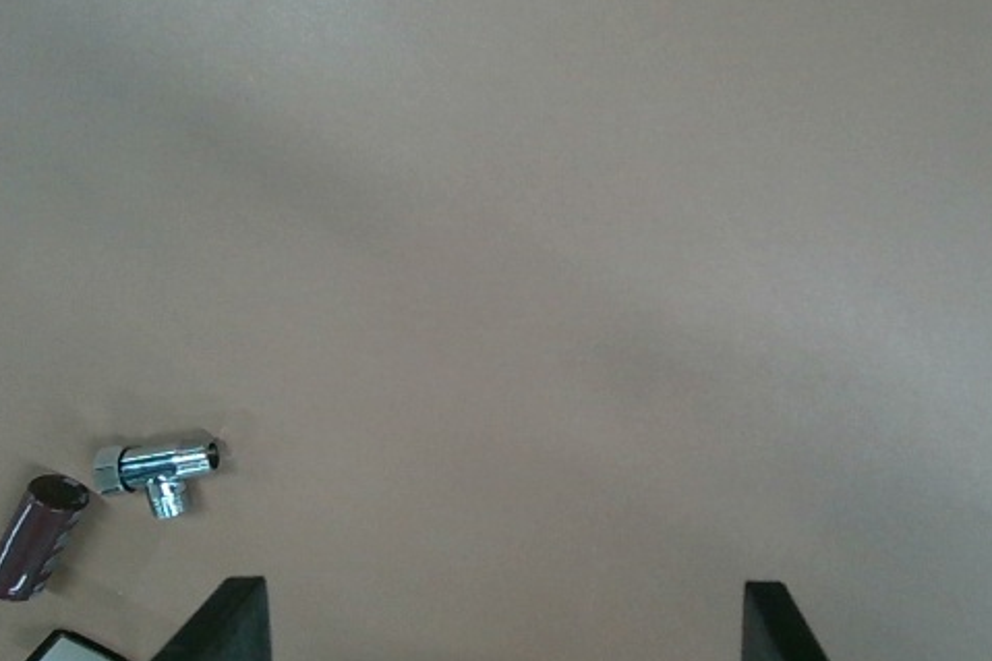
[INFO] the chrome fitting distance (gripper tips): 12.3 inches
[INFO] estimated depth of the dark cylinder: 16.1 inches
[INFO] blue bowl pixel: not in this picture
